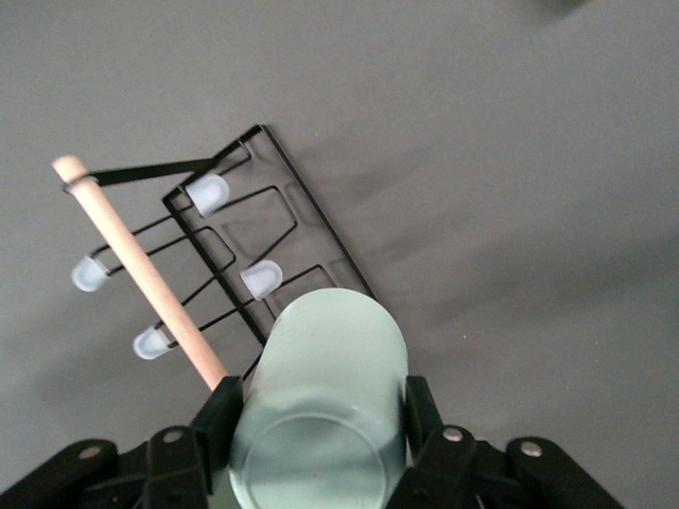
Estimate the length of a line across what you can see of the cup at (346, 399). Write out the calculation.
Physical size: about 5.5 cm
Edge pixels: (244, 398), (403, 400)
Apparent size = sqrt((403 - 244)^2 + (400 - 398)^2) = 159 px
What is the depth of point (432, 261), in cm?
39.8
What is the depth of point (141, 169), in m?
0.290
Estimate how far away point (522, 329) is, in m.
0.402
